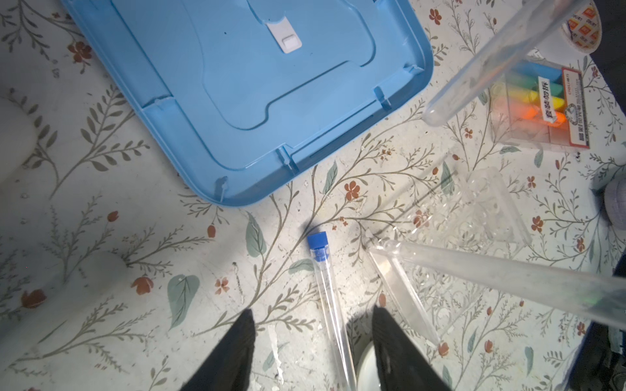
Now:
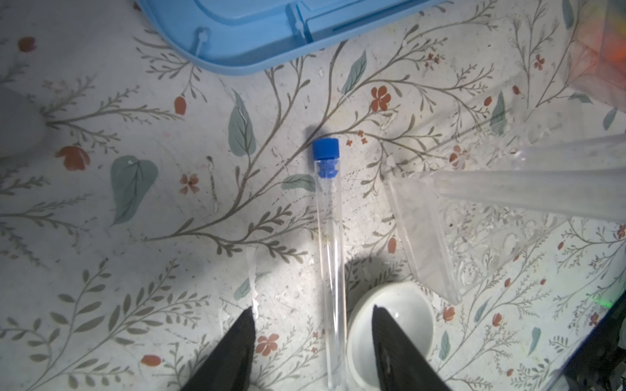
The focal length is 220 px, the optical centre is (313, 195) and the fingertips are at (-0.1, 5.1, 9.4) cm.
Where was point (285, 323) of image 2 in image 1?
[306, 384]
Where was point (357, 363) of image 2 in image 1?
out of view
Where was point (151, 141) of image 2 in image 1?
[193, 261]
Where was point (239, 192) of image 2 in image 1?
[258, 283]
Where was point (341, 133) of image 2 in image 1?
[327, 222]
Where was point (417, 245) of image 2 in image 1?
[400, 298]
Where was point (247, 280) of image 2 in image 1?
[271, 353]
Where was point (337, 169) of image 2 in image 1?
[328, 252]
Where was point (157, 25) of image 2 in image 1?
[192, 184]
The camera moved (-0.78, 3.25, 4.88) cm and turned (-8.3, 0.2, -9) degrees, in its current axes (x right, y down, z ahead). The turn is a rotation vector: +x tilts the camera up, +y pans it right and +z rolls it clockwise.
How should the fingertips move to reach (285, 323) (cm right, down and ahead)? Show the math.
Match in image 1: (306, 384)
Lens distortion: small
Corrected for the turn = (306, 384) rotated by (8.3, -0.2, 9) degrees = (282, 332)
Shift in y = 332 - 323 = 9 px, too small to triangulate
Depth by eye ≈ 14.0 cm
Right of the camera ≈ -1.8 cm
Down from the camera ≈ 7.6 cm
From the fingertips = (right, down, depth) - fingertips = (-1.8, 7.6, 14.0) - (-0.1, 5.1, 9.4) = (-1.7, 2.5, 4.6) cm
Between the fingers? no
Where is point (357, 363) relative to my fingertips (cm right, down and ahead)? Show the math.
Match in image 1: out of view, so can't triangulate
Depth by eye ≈ 13.4 cm
Right of the camera ≈ 2.7 cm
Down from the camera ≈ 9.6 cm
From the fingertips = (right, down, depth) - fingertips = (2.7, 9.6, 13.4) - (-0.1, 5.1, 9.4) = (2.8, 4.5, 4.0) cm
Between the fingers? no
